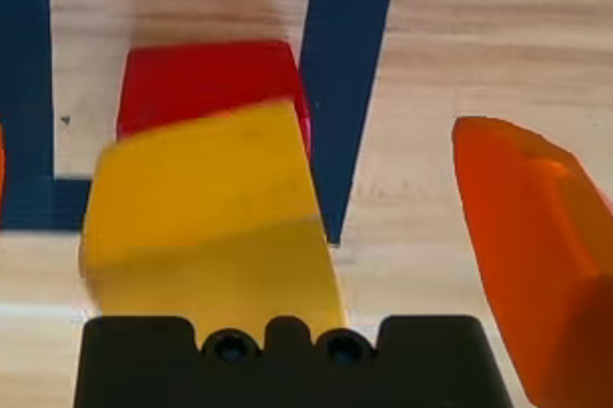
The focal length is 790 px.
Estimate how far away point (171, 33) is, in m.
0.193
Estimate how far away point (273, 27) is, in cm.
19.3
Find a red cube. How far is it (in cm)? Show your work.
Pixel: (187, 81)
Edges: (122, 82), (306, 97)
Apparent span = √((306 - 122)² + (97 - 82)²) = 185 px
True span ≈ 4.2 cm
Depth = focal length · true span / apparent span = 790 · 4.2 / 185 = 17.9 cm
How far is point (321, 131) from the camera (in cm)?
20.8
